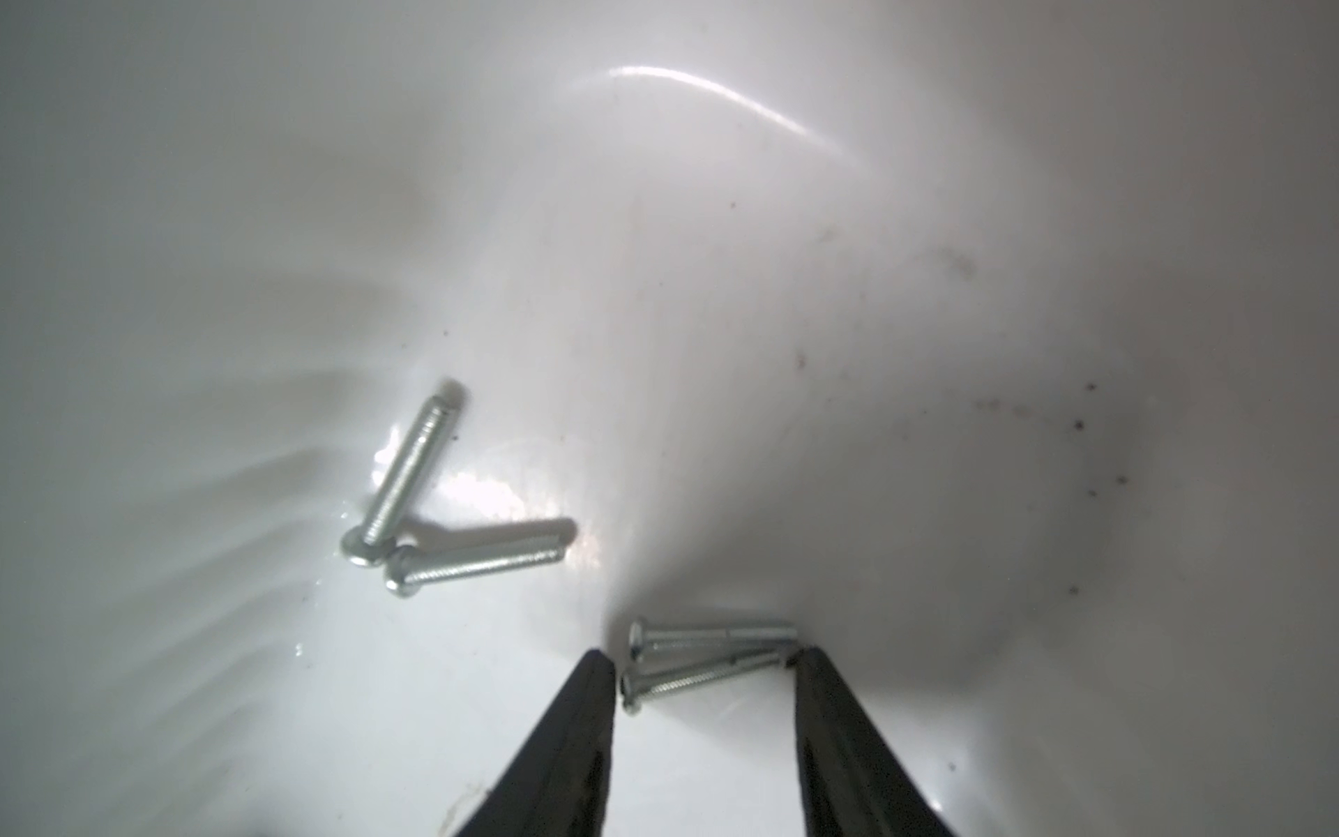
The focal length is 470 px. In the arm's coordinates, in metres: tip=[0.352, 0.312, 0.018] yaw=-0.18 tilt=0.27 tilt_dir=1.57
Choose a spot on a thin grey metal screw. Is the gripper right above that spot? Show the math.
Thin grey metal screw: pixel (369, 542)
Going straight down, the gripper lands at: (680, 674)
Offset right in the picture: about -0.062 m
Offset up in the picture: about 0.025 m
Picture right, in the arm's axes = (cos(yaw), sin(yaw)) = (cos(-0.18), sin(-0.18)) = (0.984, -0.179)
Picture up, in the arm's axes = (-sin(yaw), cos(yaw)) = (0.179, 0.984)
Move = offset right * picture right + offset up * picture up = -0.062 * (0.984, -0.179) + 0.025 * (0.179, 0.984) = (-0.057, 0.036) m
Target = tip + move = (0.352, 0.312) + (-0.057, 0.036) = (0.295, 0.348) m
Length of the move = sqrt((-0.057)^2 + 0.036^2) = 0.067 m
Lined up (within 0.02 m)? 0.067 >= 0.02, so no
